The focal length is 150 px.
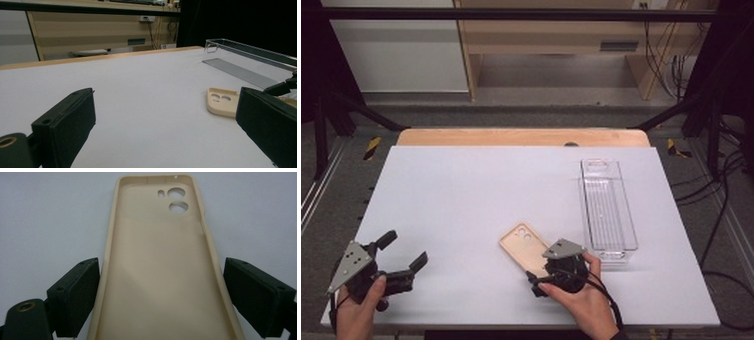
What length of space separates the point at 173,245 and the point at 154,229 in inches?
0.92

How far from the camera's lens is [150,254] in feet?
0.34

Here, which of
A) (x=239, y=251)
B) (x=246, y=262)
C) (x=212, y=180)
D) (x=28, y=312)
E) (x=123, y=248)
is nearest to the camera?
(x=28, y=312)

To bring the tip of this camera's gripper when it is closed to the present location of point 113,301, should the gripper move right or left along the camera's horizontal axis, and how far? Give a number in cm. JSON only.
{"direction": "left", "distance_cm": 2.8}

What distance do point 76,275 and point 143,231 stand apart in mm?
67

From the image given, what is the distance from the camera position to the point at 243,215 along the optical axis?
148 mm

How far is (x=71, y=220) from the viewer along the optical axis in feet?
0.47

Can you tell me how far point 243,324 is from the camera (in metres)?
0.09

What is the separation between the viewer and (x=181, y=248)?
0.11 m

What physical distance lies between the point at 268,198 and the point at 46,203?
0.761 feet

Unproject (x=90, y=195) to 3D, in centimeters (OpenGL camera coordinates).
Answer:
(-6.2, 6.4, -16.0)

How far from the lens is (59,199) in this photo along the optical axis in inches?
6.20

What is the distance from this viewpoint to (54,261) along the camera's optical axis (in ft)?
0.40

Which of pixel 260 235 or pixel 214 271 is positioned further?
pixel 260 235

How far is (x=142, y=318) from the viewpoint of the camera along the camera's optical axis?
0.08m

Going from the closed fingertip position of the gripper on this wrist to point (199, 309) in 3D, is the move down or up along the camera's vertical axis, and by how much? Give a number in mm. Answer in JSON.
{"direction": "down", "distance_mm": 24}

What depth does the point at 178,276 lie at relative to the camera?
0.10 m

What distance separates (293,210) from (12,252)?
0.26 meters

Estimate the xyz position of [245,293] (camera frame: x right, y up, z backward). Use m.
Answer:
(0.046, -0.018, -0.072)

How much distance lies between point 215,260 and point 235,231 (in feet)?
0.21

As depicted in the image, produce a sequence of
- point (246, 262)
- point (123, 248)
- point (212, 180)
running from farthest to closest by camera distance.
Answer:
point (212, 180), point (123, 248), point (246, 262)

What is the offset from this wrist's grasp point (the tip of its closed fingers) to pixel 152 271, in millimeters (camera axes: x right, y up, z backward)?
(-6, -4, 14)

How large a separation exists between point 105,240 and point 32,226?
73 mm

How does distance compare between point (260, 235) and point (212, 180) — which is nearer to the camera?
point (260, 235)

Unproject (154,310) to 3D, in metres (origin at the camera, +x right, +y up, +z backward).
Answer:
(0.004, -0.031, -0.086)

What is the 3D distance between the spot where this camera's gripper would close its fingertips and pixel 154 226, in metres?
0.03
